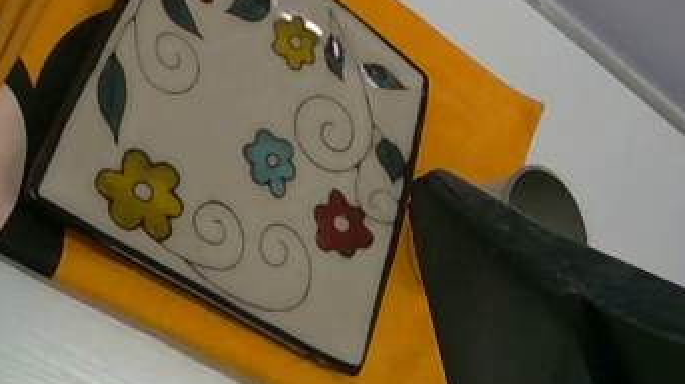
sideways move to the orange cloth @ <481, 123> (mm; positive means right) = 189
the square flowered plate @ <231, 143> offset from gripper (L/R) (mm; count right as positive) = 9
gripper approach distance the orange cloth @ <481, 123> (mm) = 256
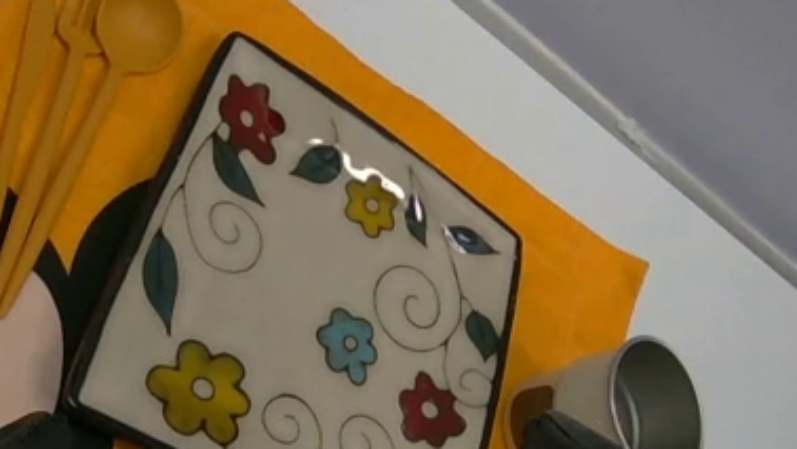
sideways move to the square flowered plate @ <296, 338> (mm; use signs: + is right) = -9
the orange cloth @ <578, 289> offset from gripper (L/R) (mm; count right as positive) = 167
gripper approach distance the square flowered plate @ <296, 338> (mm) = 164
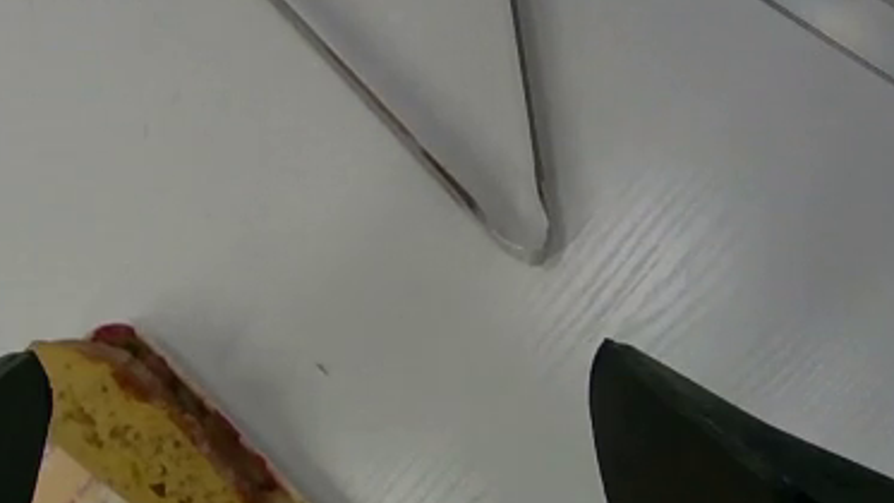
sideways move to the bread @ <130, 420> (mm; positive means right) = -70
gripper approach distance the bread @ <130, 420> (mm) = 83
